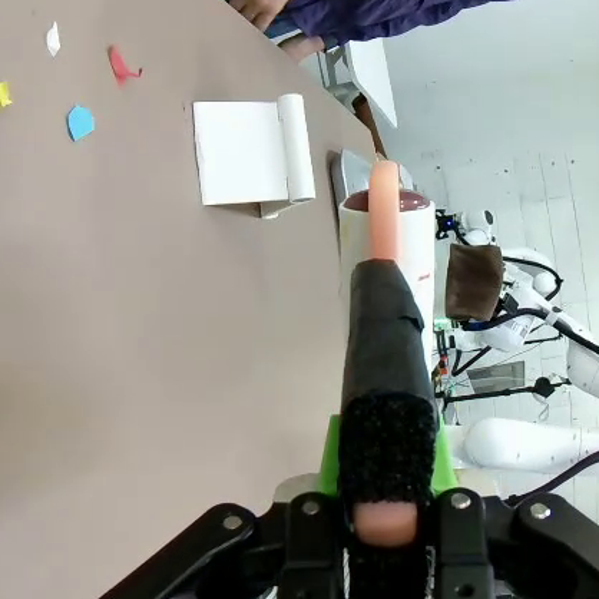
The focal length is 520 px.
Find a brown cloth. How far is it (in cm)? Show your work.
Position in the image: (476, 267)
Edge pixels: (471, 318), (476, 246)
Apparent span = √((476 - 471)² + (318 - 246)²) = 72 px
Real span ≈ 15.3 cm
Distance = focal length · real span / apparent span = 520 · 15.3 / 72 = 110.5 cm
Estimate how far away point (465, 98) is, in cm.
388.4
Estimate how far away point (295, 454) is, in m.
0.59
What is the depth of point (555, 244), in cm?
374.0
